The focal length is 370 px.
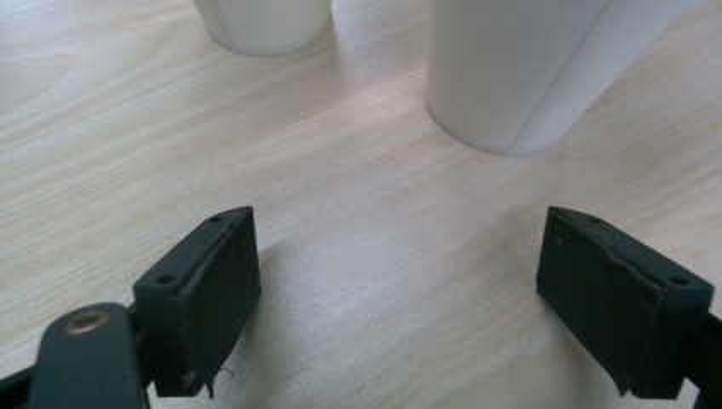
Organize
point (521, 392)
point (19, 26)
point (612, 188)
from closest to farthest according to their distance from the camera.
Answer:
point (521, 392) < point (612, 188) < point (19, 26)

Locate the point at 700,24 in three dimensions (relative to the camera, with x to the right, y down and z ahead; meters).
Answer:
(0.150, -0.080, 0.163)

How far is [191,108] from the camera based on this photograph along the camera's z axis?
0.462ft

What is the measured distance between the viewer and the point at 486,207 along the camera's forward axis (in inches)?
4.70

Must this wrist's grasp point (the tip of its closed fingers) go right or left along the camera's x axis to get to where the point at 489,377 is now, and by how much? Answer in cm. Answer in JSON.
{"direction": "right", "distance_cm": 2.4}

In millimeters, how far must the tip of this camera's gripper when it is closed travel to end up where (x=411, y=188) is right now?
18

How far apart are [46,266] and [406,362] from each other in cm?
11.0

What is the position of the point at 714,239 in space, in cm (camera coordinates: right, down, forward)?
(10.9, 1.1, 11.4)

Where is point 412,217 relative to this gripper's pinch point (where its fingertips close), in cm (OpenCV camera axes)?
(0.7, -0.3, 0.4)

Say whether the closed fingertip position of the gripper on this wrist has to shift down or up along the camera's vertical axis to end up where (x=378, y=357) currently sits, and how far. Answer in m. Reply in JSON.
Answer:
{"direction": "down", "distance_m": 0.033}

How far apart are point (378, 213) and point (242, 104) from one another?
7.0 centimetres

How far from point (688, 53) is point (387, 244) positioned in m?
0.15

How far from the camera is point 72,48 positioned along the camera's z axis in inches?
6.40

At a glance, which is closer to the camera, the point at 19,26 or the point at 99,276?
the point at 99,276

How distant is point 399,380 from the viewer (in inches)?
3.75

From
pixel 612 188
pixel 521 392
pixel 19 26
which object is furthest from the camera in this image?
pixel 19 26

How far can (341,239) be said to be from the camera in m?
0.12

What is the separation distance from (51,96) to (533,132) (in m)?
0.18

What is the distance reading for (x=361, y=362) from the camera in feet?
0.32

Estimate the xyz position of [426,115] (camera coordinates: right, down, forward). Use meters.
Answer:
(0.025, -0.034, 0.139)

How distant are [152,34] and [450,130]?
140mm

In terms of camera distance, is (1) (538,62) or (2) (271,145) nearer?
(1) (538,62)

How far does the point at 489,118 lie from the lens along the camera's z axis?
11.8cm

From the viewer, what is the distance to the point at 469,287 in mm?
107

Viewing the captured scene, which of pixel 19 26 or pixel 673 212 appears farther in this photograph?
pixel 19 26

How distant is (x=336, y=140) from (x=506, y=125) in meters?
0.06

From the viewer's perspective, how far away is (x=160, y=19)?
172 mm
